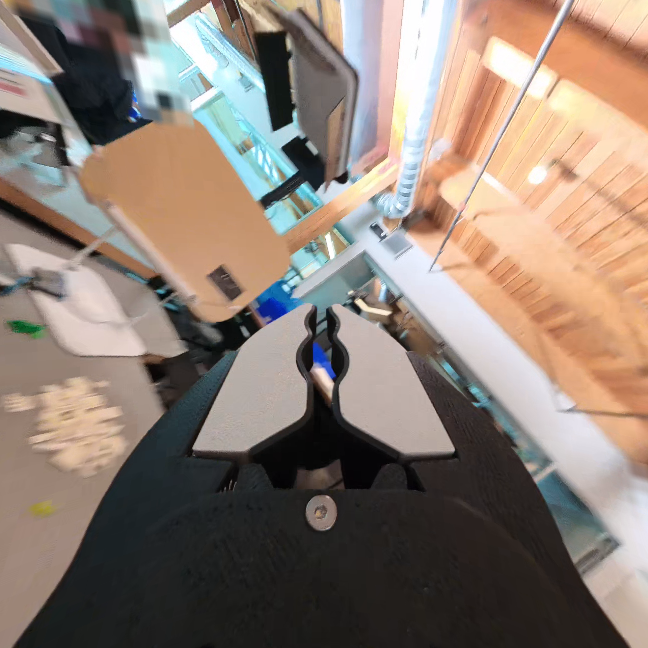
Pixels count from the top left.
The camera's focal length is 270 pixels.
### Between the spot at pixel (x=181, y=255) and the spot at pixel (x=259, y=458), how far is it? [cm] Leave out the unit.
53.2

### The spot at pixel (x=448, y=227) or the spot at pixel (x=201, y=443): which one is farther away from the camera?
spot at pixel (x=448, y=227)

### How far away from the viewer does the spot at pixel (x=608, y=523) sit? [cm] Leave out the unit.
306.7

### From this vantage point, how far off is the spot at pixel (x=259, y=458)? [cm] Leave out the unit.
6.4

